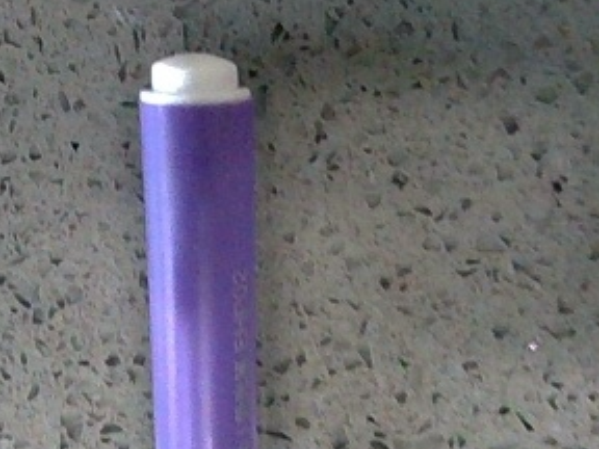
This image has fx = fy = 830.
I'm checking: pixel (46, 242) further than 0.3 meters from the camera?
no
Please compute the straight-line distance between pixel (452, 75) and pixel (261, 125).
0.029 meters or so.
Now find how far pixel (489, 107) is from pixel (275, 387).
Best guess: 0.054 meters.
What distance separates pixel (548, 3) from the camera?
Estimated at 0.118 meters.
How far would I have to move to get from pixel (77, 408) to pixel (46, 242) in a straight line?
My estimate is 0.028 meters.
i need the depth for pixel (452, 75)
I'd estimate 0.121 meters.
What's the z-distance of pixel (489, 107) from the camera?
About 0.122 meters from the camera.
